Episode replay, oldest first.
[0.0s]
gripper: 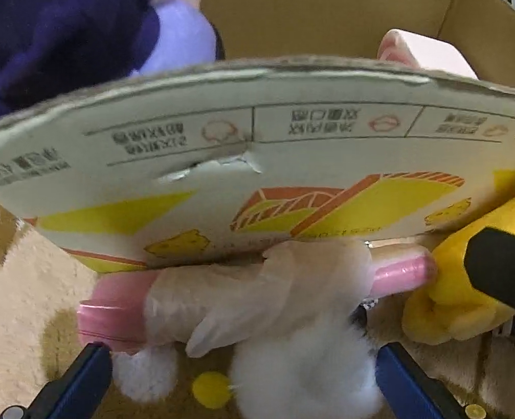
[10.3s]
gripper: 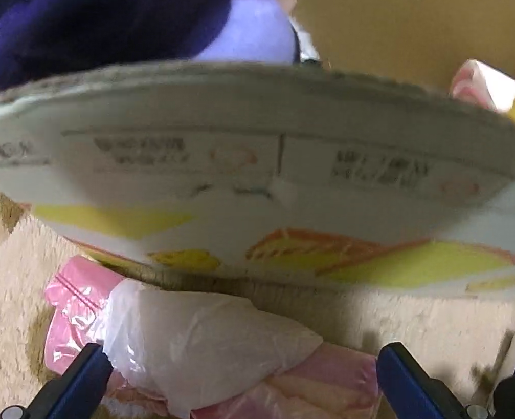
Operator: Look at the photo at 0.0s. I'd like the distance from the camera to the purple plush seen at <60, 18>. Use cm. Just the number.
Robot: 4.1
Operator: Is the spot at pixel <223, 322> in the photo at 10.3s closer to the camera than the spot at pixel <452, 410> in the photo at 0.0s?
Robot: no
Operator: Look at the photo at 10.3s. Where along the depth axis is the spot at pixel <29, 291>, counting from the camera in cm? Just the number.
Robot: 12.6
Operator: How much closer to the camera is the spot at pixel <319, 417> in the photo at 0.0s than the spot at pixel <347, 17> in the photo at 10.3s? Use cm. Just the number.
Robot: 4.8
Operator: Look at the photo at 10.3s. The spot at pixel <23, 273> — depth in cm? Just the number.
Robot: 13.1
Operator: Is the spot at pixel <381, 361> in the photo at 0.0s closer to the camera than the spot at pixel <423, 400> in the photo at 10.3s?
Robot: no
